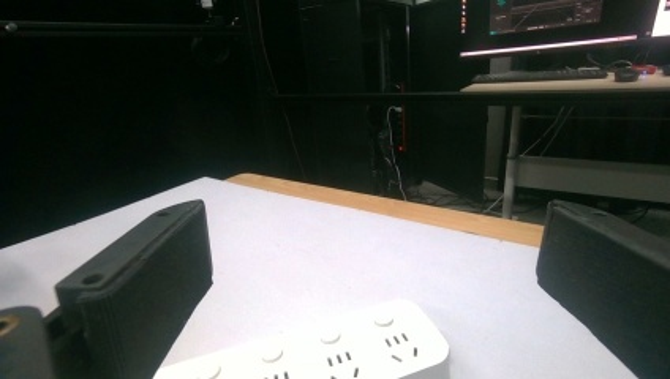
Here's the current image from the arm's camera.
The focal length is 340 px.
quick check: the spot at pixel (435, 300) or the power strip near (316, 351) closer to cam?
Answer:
The power strip near (316, 351) is in front.
